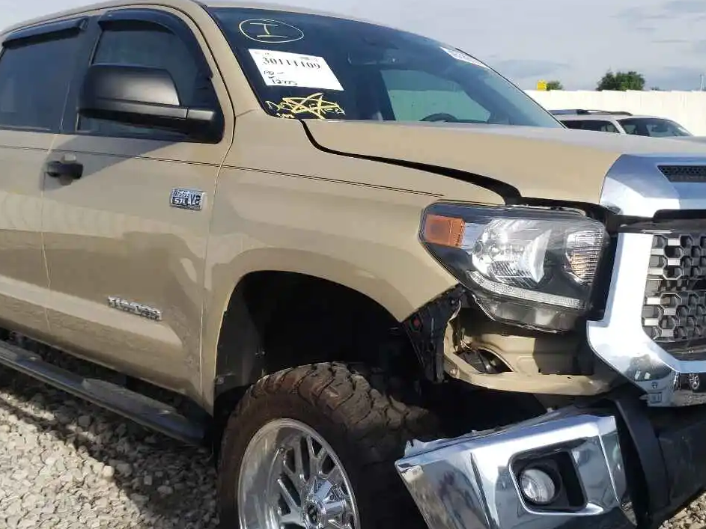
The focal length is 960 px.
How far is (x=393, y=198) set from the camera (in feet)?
8.44

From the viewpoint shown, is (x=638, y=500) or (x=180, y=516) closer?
(x=638, y=500)

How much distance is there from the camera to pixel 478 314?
2434 mm

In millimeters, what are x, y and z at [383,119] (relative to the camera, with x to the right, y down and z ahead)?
(111, -521, 3471)

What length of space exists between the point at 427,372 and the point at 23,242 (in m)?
2.43

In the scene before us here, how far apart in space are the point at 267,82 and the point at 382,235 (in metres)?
1.04

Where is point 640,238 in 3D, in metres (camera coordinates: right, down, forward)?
(0.71, -0.06, 2.36)

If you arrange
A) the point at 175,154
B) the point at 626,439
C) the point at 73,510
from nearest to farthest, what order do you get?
the point at 626,439
the point at 175,154
the point at 73,510

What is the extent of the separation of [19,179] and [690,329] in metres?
2.93

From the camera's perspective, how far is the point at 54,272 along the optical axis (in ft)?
13.1

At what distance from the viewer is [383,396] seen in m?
2.60

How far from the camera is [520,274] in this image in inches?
92.7

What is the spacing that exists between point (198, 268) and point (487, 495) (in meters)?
1.37

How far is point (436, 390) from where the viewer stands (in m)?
2.66

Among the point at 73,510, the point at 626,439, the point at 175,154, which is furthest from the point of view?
the point at 73,510

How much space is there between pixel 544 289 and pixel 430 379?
36 cm

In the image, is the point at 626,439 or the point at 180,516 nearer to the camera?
the point at 626,439

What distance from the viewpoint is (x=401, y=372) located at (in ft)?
8.89

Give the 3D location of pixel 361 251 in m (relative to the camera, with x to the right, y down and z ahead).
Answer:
(0.02, -0.04, 2.57)

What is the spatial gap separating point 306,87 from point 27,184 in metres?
1.45

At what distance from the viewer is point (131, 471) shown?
441cm

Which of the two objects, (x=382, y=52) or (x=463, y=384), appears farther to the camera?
(x=382, y=52)

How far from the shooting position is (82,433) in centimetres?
494
